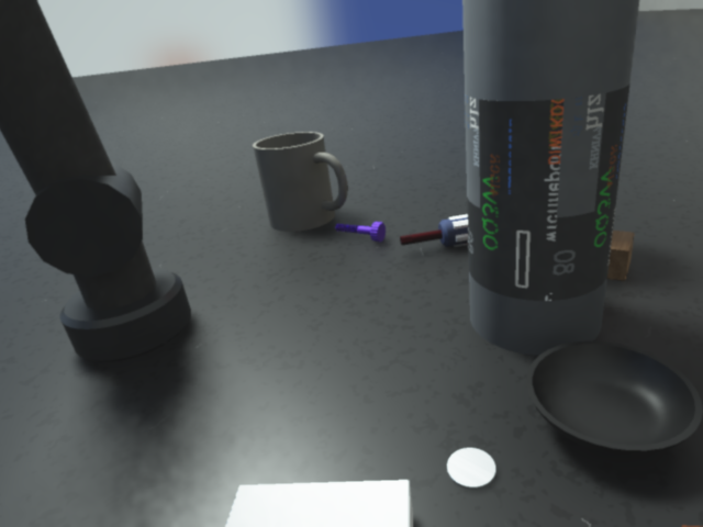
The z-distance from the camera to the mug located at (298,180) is 521mm.
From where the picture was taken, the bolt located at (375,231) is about 482mm away.
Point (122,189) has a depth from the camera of 333mm.
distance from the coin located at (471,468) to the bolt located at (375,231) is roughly 281mm
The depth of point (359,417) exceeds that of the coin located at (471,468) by 44mm.
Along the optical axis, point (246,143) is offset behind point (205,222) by 396mm.
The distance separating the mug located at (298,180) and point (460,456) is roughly 349mm.
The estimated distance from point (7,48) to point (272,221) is 297mm.
